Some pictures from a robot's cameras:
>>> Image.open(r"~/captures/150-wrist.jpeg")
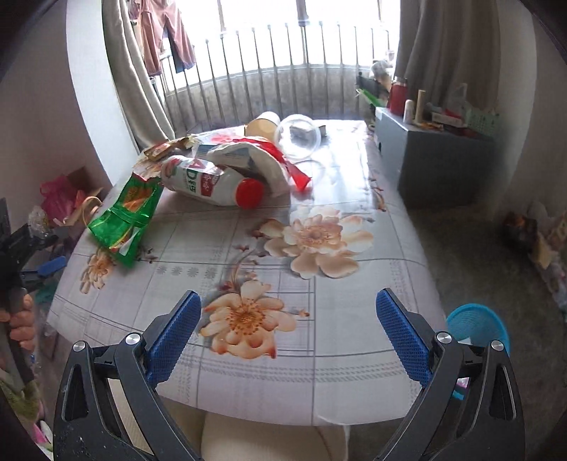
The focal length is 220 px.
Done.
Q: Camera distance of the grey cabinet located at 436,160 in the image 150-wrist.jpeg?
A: 743 mm.
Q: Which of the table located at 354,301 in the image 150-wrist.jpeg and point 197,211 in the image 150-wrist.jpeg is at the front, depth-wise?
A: The table located at 354,301 in the image 150-wrist.jpeg.
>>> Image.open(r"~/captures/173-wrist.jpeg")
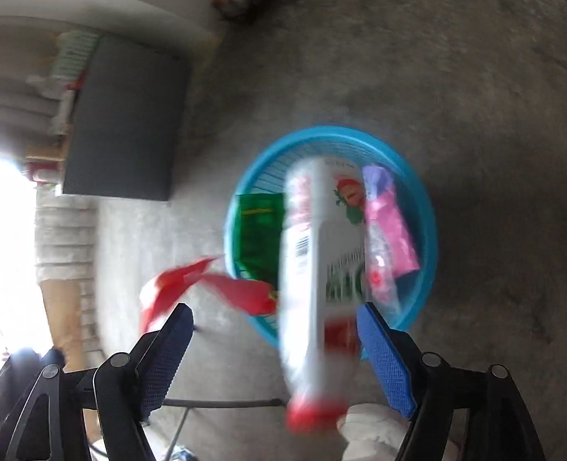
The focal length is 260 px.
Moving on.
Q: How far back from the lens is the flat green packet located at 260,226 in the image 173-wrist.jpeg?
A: 325 mm.
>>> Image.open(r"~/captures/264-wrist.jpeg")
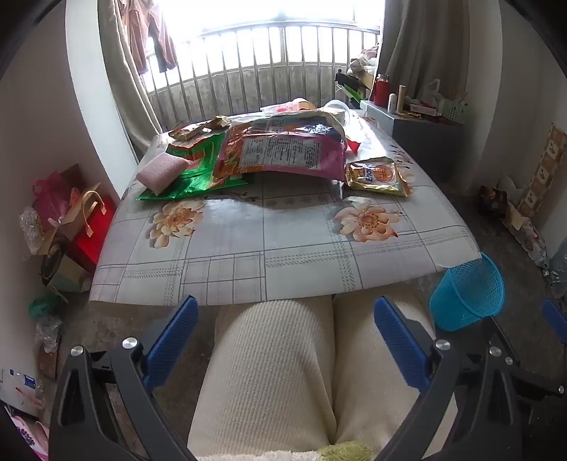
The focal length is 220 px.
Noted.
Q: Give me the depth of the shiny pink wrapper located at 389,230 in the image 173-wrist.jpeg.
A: 224 mm.
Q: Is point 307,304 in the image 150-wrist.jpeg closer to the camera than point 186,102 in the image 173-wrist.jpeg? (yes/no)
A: Yes.
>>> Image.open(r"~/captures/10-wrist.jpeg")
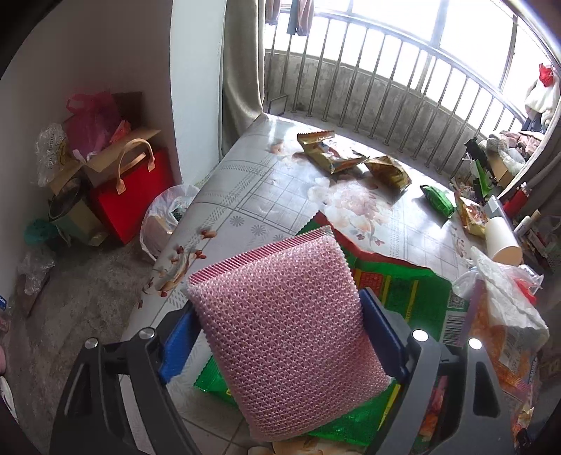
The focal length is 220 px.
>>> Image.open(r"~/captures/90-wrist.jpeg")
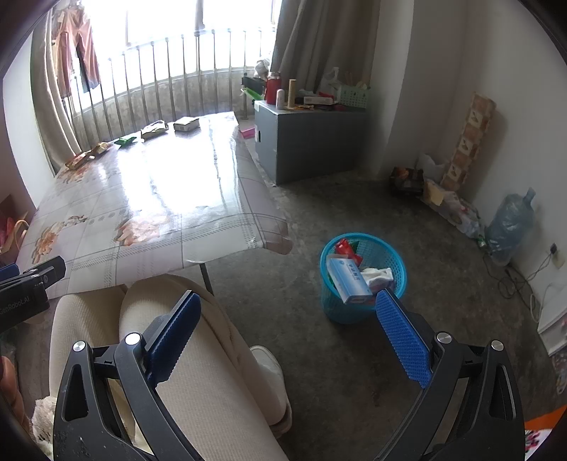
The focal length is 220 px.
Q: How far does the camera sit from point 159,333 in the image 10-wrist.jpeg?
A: 70 mm.
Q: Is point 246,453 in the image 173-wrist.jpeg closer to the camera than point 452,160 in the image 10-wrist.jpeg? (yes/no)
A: Yes.
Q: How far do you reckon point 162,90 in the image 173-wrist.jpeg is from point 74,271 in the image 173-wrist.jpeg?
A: 1776 mm.
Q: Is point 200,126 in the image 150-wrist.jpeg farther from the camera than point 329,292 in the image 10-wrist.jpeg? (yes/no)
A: Yes.
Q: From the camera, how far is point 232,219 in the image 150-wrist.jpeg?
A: 290 mm.
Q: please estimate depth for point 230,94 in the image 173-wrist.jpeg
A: 667 mm.
